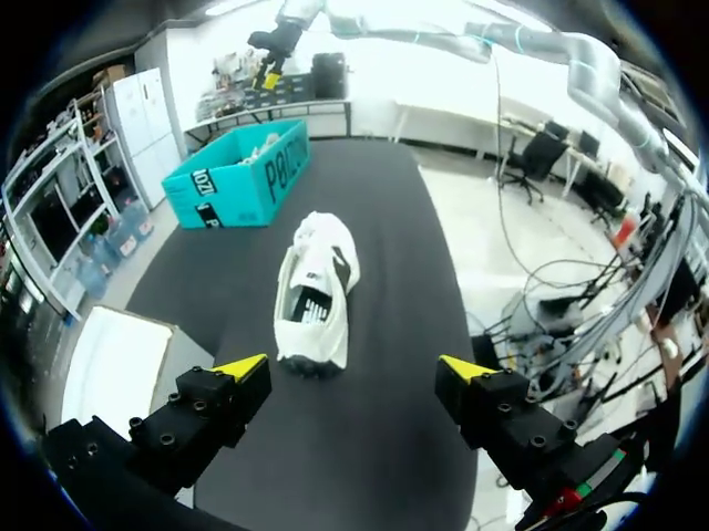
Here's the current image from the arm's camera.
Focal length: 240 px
What depth does the camera see pixel column 462, row 381 at?
0.3 ft

What depth does the camera see pixel column 161, row 196 at?
7.2 ft

What depth does the camera see pixel column 298, row 294 at?
1.0 ft

What depth does the camera see pixel column 480, row 261 at?
4.9 ft

What depth does the camera see pixel column 178, row 139 at?
7.2 ft

